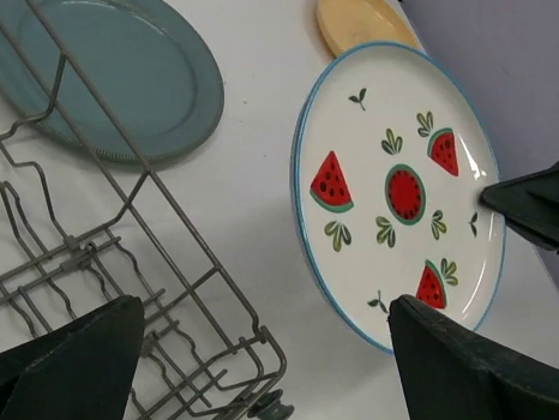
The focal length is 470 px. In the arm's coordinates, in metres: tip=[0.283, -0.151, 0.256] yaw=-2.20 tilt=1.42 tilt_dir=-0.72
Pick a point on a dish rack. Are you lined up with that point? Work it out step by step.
Dish rack: at (23, 259)
Going straight down, the gripper lands at: (106, 412)
Offset right in the image ≈ -0.077 m
Offset up in the image ≈ 0.101 m
Image right, in the arm's axes = (cos(yaw), sin(yaw)) = (cos(-2.20), sin(-2.20)) = (-0.589, -0.808)
Image up, in the arm's axes = (-sin(yaw), cos(yaw)) = (0.808, -0.589)
Move = offset right × image right + offset up × image up = -0.077 × (-0.589, -0.808) + 0.101 × (0.808, -0.589) = (0.127, 0.003) m
Target = tip + move = (0.283, -0.151) + (0.127, 0.003) = (0.410, -0.148) m
Length of the move = √(0.127² + 0.003²) = 0.127 m
Lined up (within 0.02 m)? 0.127 ≥ 0.02, so no
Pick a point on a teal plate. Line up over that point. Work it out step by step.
Teal plate: at (151, 66)
Going straight down, the gripper lands at: (106, 412)
Offset right in the image ≈ -0.016 m (as if seen from straight overhead; perspective puts the point's pixel right of the landing spot)
Offset up in the image ≈ 0.327 m
Image right, in the arm's axes = (cos(yaw), sin(yaw)) = (cos(-2.20), sin(-2.20)) = (-0.589, -0.808)
Image up, in the arm's axes = (-sin(yaw), cos(yaw)) = (0.808, -0.589)
Move = offset right × image right + offset up × image up = -0.016 × (-0.589, -0.808) + 0.327 × (0.808, -0.589) = (0.274, -0.180) m
Target = tip + move = (0.283, -0.151) + (0.274, -0.180) = (0.557, -0.331) m
Length of the move = √(0.274² + (-0.180)²) = 0.328 m
Lined up before moving (within 0.02 m)? 0.328 ≥ 0.02, so no
